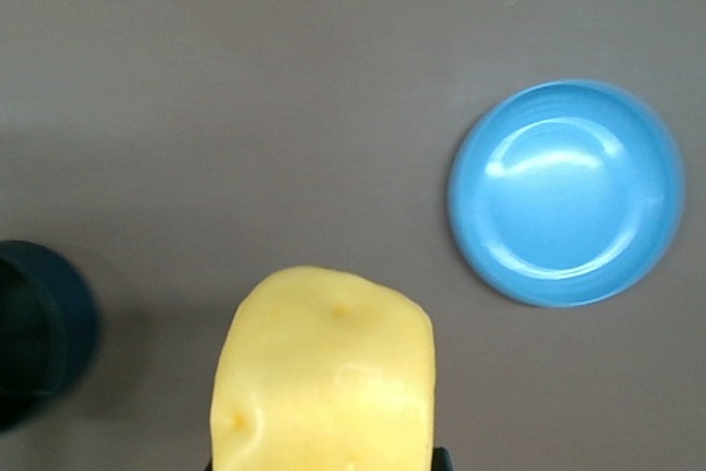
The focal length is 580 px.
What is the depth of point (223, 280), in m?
0.542
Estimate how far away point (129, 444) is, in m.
0.560
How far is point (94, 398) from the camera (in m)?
0.557
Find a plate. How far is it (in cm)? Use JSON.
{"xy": [566, 187], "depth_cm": 51.8}
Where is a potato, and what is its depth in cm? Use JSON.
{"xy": [323, 396], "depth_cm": 12.8}
